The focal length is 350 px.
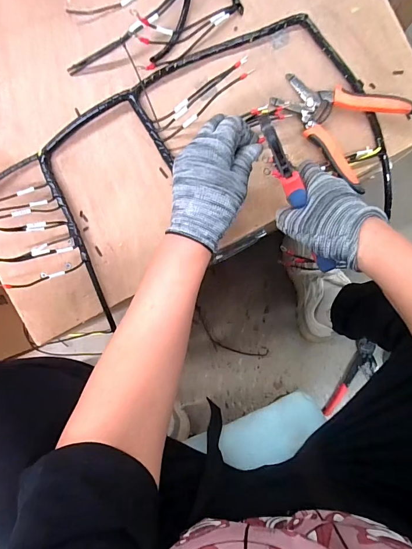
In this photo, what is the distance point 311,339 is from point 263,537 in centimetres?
57.9

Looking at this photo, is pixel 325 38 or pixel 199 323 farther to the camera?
pixel 199 323

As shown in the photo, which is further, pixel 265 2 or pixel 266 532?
pixel 265 2

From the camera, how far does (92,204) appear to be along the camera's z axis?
1.539 feet

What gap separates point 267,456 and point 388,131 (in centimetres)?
46.1

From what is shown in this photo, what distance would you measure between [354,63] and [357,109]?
0.213ft

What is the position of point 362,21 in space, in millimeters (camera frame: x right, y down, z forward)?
(191, -305, 440)

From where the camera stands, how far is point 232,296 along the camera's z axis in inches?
29.52

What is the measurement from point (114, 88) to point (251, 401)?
0.629 metres

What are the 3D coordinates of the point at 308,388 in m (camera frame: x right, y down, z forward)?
(0.227, 0.251, 0.741)

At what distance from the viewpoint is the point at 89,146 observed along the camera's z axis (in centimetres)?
47.0

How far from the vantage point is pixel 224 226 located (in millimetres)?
351

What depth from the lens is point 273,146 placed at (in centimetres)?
35.4

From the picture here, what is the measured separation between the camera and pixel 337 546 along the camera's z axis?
8.55 inches

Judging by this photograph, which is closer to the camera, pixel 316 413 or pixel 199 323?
pixel 316 413

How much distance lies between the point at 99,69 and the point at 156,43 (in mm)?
80

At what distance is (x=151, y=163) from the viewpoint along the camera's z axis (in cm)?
45.9

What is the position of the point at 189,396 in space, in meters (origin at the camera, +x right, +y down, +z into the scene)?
(-0.035, 0.273, 0.754)

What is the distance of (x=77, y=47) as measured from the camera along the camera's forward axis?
1.530 feet

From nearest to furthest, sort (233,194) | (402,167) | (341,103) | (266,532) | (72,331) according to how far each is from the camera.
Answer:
(266,532)
(233,194)
(341,103)
(72,331)
(402,167)

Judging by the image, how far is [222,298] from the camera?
2.466 ft

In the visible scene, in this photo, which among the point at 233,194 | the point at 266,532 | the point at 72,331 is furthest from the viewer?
the point at 72,331

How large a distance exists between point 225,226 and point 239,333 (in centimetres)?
43.9
